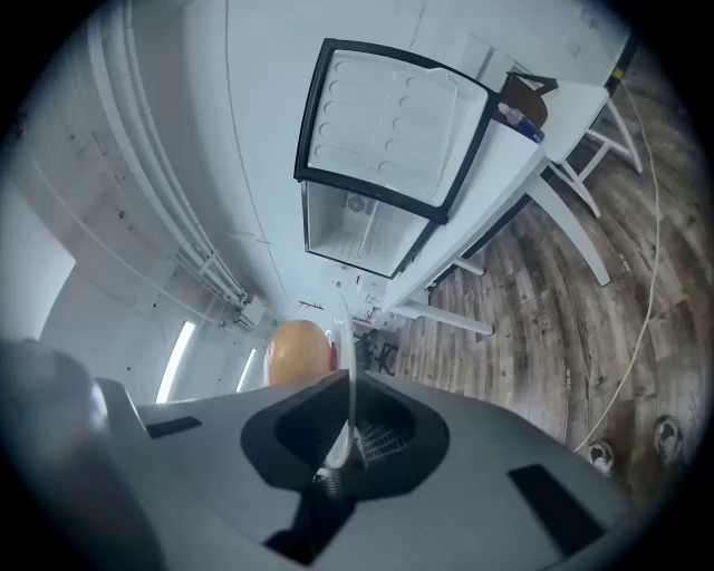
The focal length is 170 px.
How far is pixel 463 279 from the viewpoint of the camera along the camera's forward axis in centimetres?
137.0

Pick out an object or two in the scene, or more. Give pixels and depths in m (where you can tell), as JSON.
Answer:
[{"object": "food", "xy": [298, 350], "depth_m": 0.133}, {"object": "plate", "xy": [344, 363]}]

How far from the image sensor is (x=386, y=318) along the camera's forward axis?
2.42m

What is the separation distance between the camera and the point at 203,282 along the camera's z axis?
2067mm

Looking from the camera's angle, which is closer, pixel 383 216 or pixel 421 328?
pixel 383 216

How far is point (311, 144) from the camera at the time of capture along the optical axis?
36.3 cm

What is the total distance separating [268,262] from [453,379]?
2.58m

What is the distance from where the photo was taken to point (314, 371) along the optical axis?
13.1 cm

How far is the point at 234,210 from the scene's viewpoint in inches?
60.38

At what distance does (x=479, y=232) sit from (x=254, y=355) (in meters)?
5.07

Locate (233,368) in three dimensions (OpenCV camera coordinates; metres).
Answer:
(-3.147, 2.090, 3.635)

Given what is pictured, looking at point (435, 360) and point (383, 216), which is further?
point (435, 360)

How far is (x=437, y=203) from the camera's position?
0.41 metres

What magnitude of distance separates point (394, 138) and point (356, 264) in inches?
21.21

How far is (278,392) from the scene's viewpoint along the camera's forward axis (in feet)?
0.23

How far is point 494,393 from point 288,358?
1.18 meters

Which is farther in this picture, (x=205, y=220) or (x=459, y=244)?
(x=205, y=220)

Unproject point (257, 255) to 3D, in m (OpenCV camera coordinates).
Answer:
(-1.390, -0.480, 2.213)
